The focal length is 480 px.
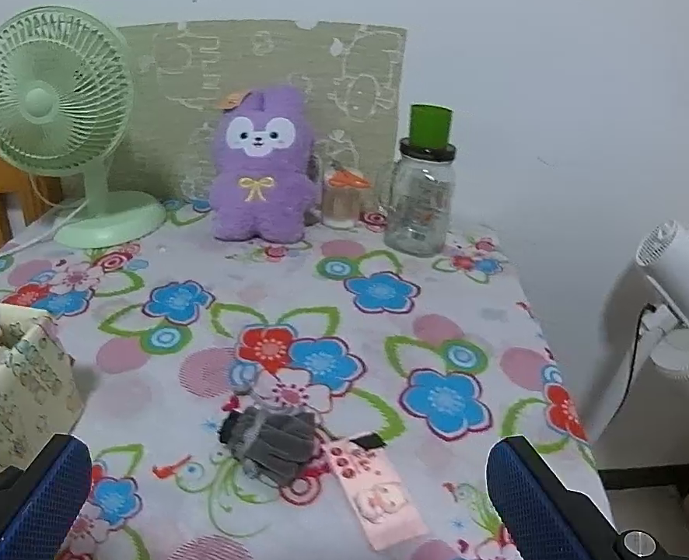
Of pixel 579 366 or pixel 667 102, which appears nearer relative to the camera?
pixel 667 102

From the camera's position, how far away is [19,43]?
39.8 centimetres

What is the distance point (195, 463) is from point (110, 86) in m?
0.409

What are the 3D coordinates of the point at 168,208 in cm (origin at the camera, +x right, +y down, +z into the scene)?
(-26.8, -11.3, 69.5)

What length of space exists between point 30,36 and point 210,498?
506mm

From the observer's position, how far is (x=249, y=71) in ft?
2.083

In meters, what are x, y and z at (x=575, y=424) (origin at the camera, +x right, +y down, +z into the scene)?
(0.205, 0.122, 0.371)

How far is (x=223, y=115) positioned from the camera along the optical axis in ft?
2.025

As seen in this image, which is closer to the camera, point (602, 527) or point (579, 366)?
point (602, 527)

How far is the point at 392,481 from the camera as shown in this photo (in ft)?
0.989

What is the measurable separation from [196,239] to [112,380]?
27.7 centimetres

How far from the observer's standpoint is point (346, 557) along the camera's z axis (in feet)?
0.844

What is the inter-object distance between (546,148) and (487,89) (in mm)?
130

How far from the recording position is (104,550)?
0.767ft

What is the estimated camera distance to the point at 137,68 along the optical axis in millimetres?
626

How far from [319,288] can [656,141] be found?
61.4 cm

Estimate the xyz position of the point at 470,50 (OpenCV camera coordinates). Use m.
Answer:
(0.185, -0.325, 0.611)

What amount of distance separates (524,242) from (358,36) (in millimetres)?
411

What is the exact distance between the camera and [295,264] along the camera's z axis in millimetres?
568

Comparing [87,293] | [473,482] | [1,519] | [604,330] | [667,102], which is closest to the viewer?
[1,519]

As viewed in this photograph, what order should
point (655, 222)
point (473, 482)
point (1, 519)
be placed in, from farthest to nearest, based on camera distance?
point (655, 222), point (473, 482), point (1, 519)

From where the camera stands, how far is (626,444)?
1.020 metres

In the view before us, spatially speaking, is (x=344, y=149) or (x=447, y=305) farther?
(x=344, y=149)
